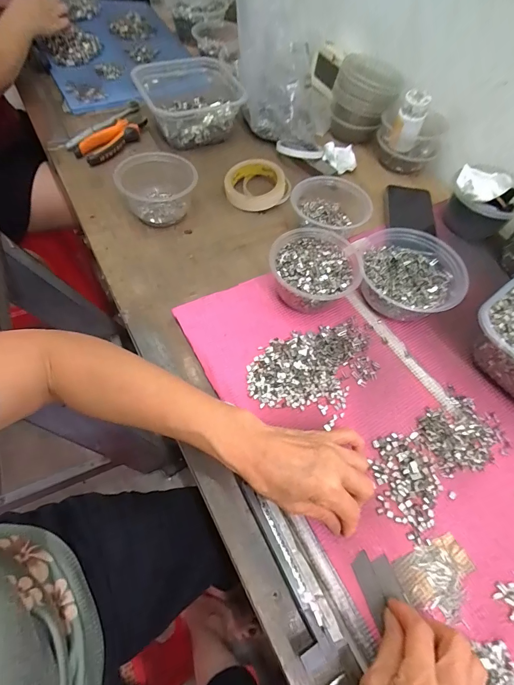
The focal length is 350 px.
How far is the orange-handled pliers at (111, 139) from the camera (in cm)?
62.3
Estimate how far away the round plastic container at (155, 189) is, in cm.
54.1
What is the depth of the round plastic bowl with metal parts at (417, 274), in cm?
46.9
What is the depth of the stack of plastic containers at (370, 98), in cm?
65.4
